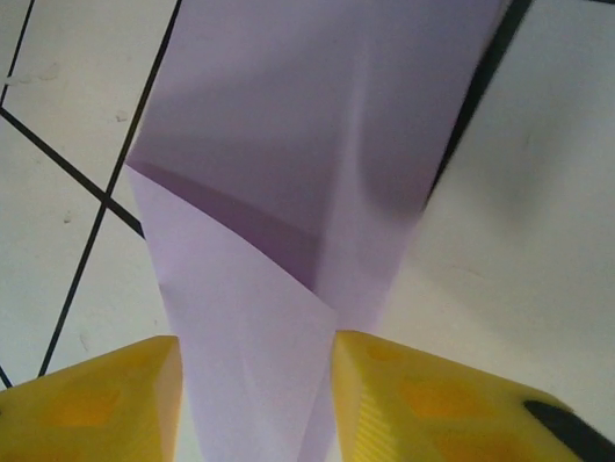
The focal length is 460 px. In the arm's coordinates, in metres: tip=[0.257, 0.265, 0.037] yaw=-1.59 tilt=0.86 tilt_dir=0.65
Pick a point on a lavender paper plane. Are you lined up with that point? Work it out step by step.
Lavender paper plane: pixel (332, 29)
Going straight down, the gripper lands at: (315, 340)
Error right in the picture ≈ 0.011 m
Error up in the picture ≈ 0.078 m
Picture right, in the arm's axes = (cos(yaw), sin(yaw)) = (cos(-1.59), sin(-1.59)) = (-0.019, -1.000)
Picture up, in the arm's axes = (-sin(yaw), cos(yaw)) = (1.000, -0.019)
Move = error right * picture right + error up * picture up = 0.011 * (-0.019, -1.000) + 0.078 * (1.000, -0.019) = (0.078, -0.012) m
New position = tip + move = (0.257, 0.265) + (0.078, -0.012) = (0.335, 0.253) m
Distance to move = sqrt(0.078^2 + (-0.012)^2) = 0.079 m
Lined up (within 0.02 m)? 0.079 >= 0.02, so no
